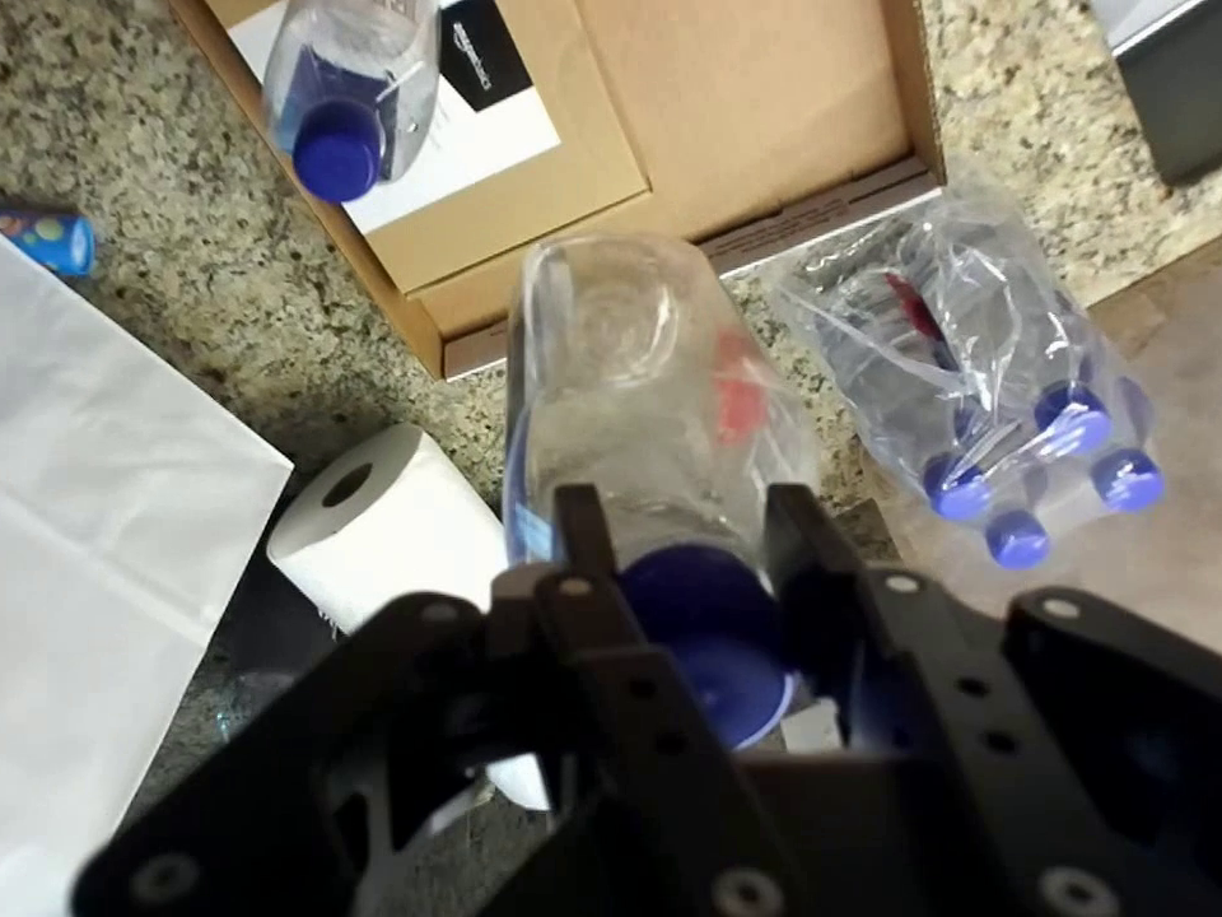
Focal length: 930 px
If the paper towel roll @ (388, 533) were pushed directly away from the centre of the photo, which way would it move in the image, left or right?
Left.
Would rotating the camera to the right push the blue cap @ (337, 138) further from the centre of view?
Yes.
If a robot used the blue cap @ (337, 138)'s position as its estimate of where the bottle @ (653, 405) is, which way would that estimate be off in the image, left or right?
Left.
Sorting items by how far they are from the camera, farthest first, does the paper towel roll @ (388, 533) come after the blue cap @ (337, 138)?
No.
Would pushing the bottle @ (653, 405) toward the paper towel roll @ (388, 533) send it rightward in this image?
No.
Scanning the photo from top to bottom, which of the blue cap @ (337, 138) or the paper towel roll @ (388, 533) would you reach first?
The blue cap.
